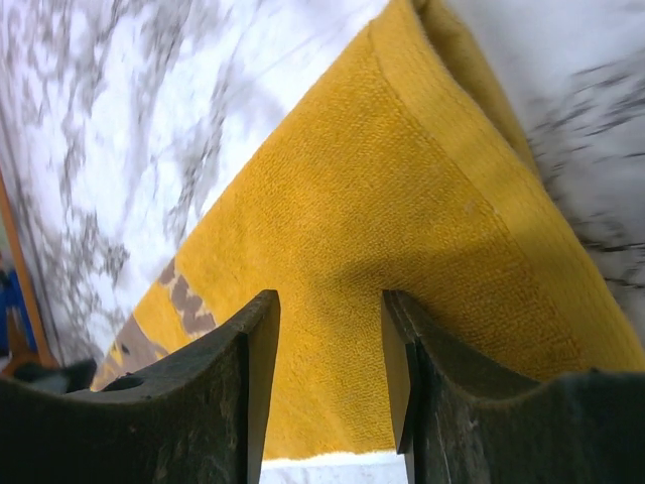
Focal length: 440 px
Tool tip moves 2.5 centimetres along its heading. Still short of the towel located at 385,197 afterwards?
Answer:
no
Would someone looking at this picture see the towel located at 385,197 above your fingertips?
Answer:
yes
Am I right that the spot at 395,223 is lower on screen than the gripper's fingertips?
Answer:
no
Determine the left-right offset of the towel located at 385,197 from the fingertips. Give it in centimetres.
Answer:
right 1.7 centimetres
